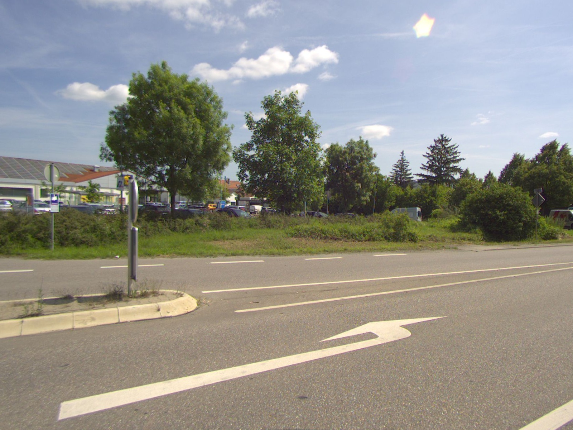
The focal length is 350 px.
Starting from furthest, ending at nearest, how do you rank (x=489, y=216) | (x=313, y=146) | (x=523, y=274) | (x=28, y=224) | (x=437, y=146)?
(x=437, y=146) → (x=489, y=216) → (x=313, y=146) → (x=28, y=224) → (x=523, y=274)

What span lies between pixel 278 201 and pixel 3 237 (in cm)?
1571

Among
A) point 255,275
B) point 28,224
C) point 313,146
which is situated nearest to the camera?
point 255,275

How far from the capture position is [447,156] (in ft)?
230

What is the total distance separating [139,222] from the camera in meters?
15.3

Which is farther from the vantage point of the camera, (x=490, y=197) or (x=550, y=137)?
(x=550, y=137)

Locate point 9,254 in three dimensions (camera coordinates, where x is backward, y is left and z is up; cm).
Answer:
(-1134, 866, -118)

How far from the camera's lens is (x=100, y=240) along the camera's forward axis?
44.1ft

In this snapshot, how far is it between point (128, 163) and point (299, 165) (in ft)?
37.1

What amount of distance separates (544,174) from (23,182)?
69.2 meters

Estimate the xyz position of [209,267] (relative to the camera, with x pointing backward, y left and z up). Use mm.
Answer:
(-9376, 2035, -1331)

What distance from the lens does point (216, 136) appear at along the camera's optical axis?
1718 centimetres

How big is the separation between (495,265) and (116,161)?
17.2 meters

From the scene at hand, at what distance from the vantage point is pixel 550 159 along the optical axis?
128ft

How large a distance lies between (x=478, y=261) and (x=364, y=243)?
7339 millimetres

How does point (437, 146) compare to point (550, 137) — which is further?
point (437, 146)

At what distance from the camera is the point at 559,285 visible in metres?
7.42

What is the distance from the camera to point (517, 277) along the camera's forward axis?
8421 mm

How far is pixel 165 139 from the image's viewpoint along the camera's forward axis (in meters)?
15.9

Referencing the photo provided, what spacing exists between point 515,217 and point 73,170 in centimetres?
7310

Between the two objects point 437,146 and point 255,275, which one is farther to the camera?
point 437,146

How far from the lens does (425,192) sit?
5453cm

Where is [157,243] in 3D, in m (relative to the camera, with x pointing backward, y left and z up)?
(-14.00, 5.04, -1.07)
